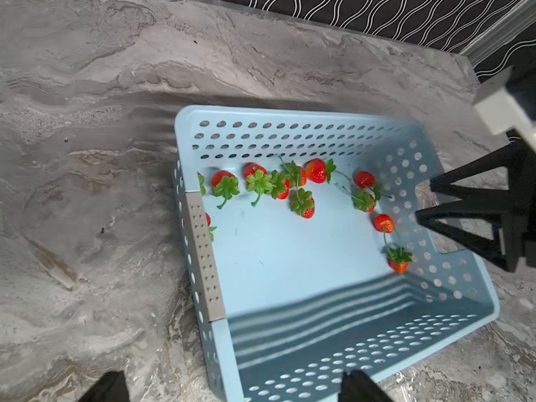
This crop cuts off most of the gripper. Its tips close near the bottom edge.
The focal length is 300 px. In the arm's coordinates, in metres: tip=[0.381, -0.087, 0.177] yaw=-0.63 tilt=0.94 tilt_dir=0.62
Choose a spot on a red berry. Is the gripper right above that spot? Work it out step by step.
Red berry: at (253, 166)
Where the gripper would land: (155, 372)
Offset right in the picture ~ 0.080 m
Offset up in the picture ~ 0.184 m
Picture right, in the arm's axes = (cos(yaw), sin(yaw)) = (cos(-0.63), sin(-0.63)) = (0.808, -0.589)
Picture up, in the arm's axes = (-sin(yaw), cos(yaw)) = (0.589, 0.808)
Move = offset right * picture right + offset up * picture up = 0.080 * (0.808, -0.589) + 0.184 * (0.589, 0.808) = (0.173, 0.102) m
Target = tip + move = (0.381, -0.087) + (0.173, 0.102) = (0.554, 0.015) m
Length of the move = sqrt(0.173**2 + 0.102**2) = 0.201 m
Lined up (within 0.02 m)? 0.201 >= 0.02, so no
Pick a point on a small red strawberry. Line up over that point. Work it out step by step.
Small red strawberry: at (364, 180)
Where the gripper would land: (155, 372)
Offset right in the picture ~ 0.239 m
Offset up in the picture ~ 0.207 m
Picture right, in the arm's axes = (cos(yaw), sin(yaw)) = (cos(-0.63), sin(-0.63)) = (0.808, -0.589)
Picture up, in the arm's axes = (-sin(yaw), cos(yaw)) = (0.589, 0.808)
Move = offset right * picture right + offset up * picture up = 0.239 * (0.808, -0.589) + 0.207 * (0.589, 0.808) = (0.315, 0.026) m
Target = tip + move = (0.381, -0.087) + (0.315, 0.026) = (0.696, -0.061) m
Length of the move = sqrt(0.315**2 + 0.026**2) = 0.316 m
Lined up before the move (within 0.02 m)? 0.316 >= 0.02, so no
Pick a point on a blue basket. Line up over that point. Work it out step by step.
Blue basket: at (307, 309)
Where the gripper would land: (155, 372)
Offset right in the picture ~ 0.146 m
Offset up in the picture ~ 0.052 m
Picture right, in the arm's axes = (cos(yaw), sin(yaw)) = (cos(-0.63), sin(-0.63)) = (0.808, -0.589)
Picture up, in the arm's axes = (-sin(yaw), cos(yaw)) = (0.589, 0.808)
Move = offset right * picture right + offset up * picture up = 0.146 * (0.808, -0.589) + 0.052 * (0.589, 0.808) = (0.149, -0.044) m
Target = tip + move = (0.381, -0.087) + (0.149, -0.044) = (0.530, -0.131) m
Length of the move = sqrt(0.149**2 + (-0.044)**2) = 0.155 m
Lined up before the move (within 0.02 m)? 0.155 >= 0.02, so no
